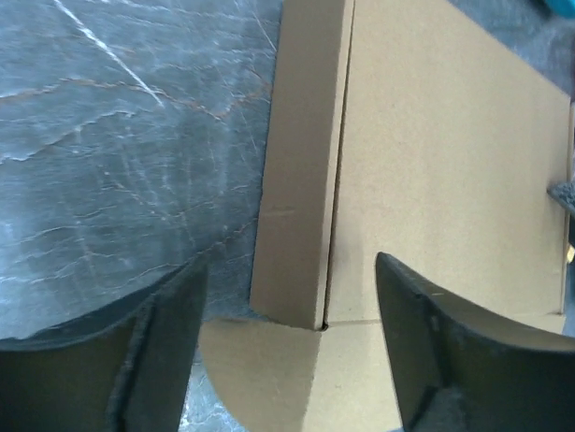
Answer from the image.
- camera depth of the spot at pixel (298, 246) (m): 0.17
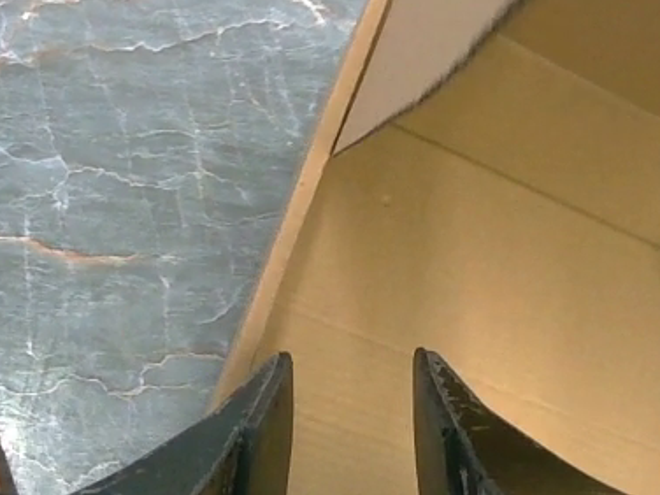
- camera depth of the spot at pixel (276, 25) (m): 0.26
